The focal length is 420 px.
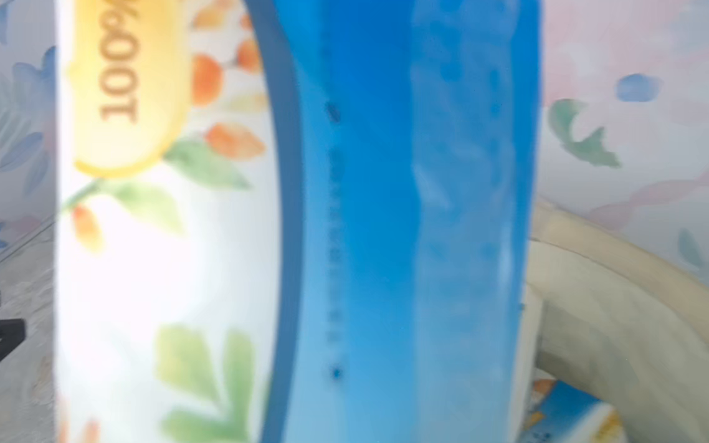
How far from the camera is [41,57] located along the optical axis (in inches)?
22.66

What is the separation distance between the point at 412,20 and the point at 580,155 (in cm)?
49.1

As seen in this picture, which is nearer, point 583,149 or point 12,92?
point 583,149

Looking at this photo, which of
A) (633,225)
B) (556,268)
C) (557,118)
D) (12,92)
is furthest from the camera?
(12,92)

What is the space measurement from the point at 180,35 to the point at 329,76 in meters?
0.020

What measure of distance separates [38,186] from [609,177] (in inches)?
32.79

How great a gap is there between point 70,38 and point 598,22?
0.472 m

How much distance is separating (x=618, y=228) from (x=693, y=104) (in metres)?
0.141

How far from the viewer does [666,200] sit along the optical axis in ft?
1.581

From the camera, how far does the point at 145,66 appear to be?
4.7 cm

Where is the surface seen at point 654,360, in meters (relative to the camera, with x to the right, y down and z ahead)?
(0.222, 0.097, 0.367)

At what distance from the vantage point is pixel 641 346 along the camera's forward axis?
376 mm

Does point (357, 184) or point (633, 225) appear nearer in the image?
point (357, 184)

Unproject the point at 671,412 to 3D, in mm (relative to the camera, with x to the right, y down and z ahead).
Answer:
(227, 130, 361)

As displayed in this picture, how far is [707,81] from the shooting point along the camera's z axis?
16.13 inches

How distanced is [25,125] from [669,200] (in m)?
0.859

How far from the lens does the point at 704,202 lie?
46.8 cm

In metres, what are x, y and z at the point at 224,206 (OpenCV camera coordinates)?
(-0.017, -0.002, 0.051)

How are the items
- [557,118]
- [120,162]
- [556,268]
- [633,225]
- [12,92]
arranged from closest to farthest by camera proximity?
[120,162]
[556,268]
[557,118]
[633,225]
[12,92]

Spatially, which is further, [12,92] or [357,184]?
[12,92]

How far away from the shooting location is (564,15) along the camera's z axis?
1.385 ft

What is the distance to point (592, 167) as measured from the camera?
19.44 inches

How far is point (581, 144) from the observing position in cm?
48.6
